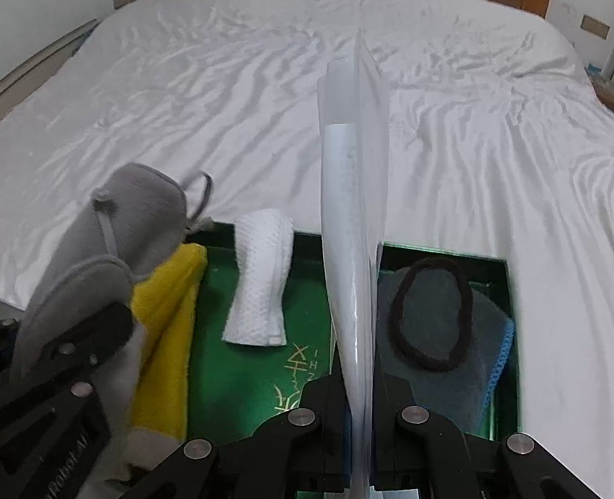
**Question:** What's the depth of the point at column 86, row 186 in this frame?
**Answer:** Close to 0.350 m.

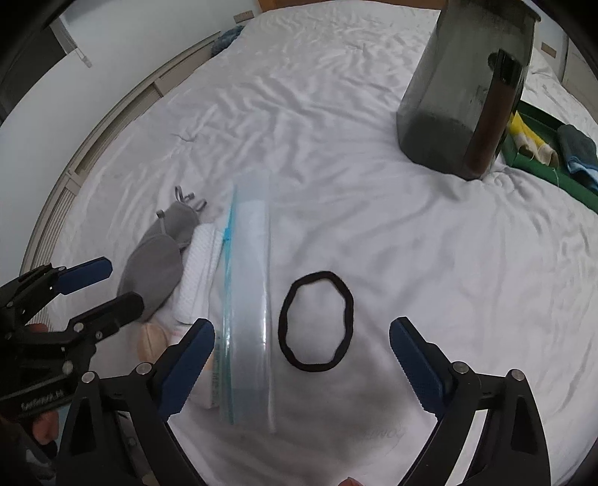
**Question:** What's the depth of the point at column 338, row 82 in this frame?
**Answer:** Close to 0.312 m.

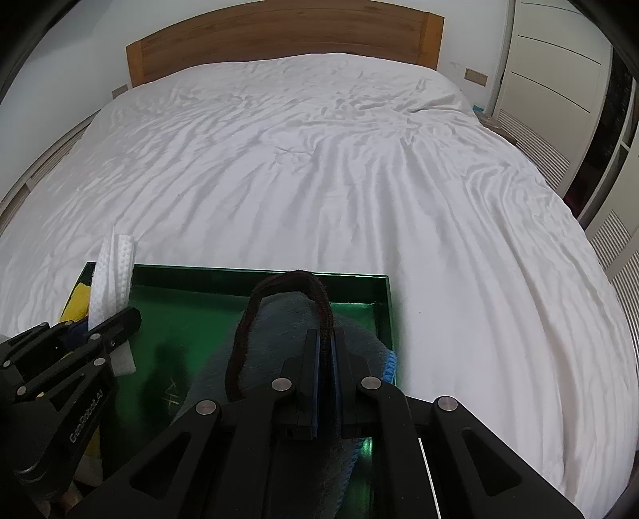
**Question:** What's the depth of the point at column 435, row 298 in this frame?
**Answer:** Close to 0.170 m.

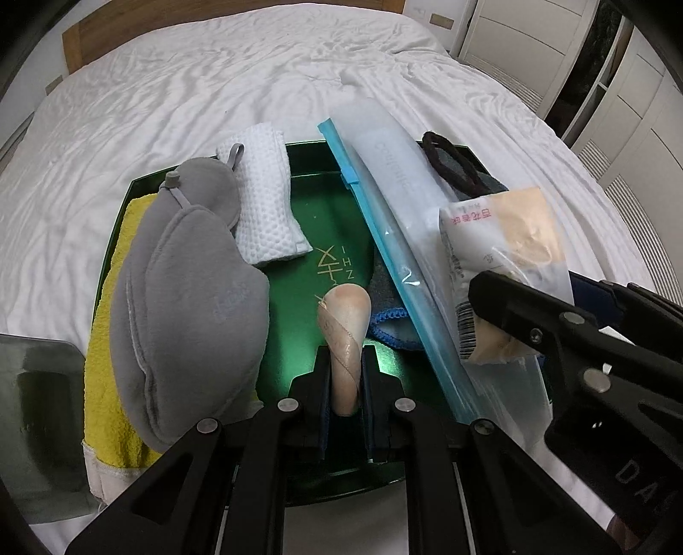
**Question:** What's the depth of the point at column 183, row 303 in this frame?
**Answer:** Close to 0.087 m.

